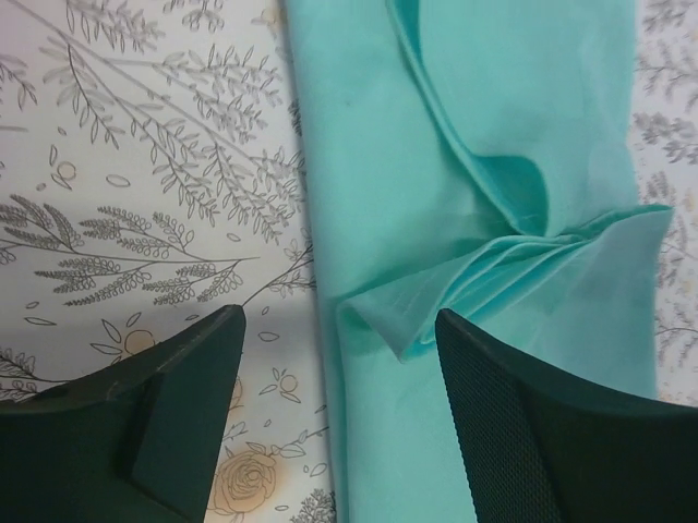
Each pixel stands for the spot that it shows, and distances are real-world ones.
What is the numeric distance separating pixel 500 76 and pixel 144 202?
0.659ft

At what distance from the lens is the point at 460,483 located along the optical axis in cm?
22.1

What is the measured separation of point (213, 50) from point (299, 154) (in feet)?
0.176

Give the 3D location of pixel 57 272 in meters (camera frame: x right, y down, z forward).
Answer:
(-0.100, 0.003, 0.150)

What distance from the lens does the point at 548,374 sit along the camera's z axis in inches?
3.44

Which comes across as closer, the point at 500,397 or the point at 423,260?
the point at 500,397

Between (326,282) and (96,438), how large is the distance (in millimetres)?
133

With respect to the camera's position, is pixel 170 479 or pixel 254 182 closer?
pixel 170 479

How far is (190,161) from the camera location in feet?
0.557

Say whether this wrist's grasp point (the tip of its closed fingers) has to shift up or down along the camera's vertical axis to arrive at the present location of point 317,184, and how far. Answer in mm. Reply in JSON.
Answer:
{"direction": "up", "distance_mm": 54}

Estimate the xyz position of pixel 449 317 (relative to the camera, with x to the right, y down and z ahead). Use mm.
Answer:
(34, 16, 132)

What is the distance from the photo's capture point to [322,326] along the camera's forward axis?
0.629 ft

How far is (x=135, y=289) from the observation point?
0.528 feet

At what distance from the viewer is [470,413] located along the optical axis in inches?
4.23

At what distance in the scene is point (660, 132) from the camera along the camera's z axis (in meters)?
0.319

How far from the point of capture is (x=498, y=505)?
0.089m

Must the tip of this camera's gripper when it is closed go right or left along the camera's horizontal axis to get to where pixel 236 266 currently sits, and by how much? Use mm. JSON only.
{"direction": "left", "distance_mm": 42}

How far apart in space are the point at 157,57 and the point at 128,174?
0.048 meters

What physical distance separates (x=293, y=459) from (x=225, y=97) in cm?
15.8

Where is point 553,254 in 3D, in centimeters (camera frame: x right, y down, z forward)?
(9.7, -0.5, 19.3)

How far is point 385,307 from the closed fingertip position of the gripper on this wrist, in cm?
3.2

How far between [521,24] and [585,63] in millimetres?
54

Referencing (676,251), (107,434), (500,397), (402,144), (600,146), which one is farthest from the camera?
(676,251)

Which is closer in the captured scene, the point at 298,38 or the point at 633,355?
the point at 298,38

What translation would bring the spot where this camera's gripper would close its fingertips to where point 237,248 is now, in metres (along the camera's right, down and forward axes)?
(-0.042, -0.025, 0.029)

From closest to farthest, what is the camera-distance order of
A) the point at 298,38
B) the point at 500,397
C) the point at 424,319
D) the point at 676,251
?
the point at 500,397, the point at 424,319, the point at 298,38, the point at 676,251

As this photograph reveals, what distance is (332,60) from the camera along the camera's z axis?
19.5 cm
